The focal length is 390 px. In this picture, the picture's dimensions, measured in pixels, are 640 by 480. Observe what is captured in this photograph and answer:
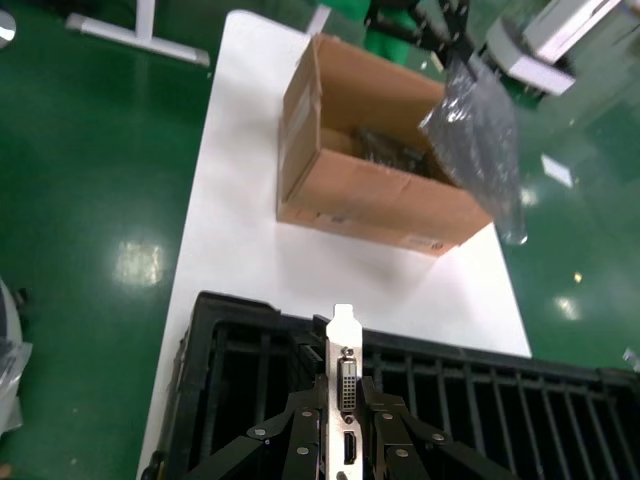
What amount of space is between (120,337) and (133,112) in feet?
2.826

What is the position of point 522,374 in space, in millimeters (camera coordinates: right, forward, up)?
(244, 474, -161)

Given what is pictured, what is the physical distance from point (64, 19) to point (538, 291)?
96.12 inches

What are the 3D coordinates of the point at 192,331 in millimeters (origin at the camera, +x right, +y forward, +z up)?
(-105, 316, -72)

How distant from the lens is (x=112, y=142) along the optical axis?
136.4 cm

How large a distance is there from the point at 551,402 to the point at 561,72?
10.386ft

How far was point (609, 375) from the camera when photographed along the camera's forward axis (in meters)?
0.493

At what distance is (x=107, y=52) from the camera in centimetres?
155.4

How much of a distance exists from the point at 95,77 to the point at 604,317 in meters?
2.673

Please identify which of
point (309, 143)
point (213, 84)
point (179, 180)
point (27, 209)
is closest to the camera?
point (309, 143)

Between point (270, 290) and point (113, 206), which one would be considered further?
point (113, 206)

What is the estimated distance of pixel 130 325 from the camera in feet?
3.608

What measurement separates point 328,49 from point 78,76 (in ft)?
4.190

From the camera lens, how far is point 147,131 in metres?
1.452

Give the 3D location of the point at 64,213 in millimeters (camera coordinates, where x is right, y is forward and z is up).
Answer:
(-780, 1176, 88)

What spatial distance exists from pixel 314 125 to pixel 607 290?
8.001ft

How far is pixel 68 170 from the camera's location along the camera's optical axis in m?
1.246

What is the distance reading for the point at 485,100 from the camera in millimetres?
364

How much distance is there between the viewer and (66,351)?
1.002 meters

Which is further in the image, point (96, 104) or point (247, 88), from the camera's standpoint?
point (96, 104)

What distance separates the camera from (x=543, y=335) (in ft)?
5.987

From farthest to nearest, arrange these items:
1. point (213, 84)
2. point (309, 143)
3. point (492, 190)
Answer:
point (213, 84), point (309, 143), point (492, 190)
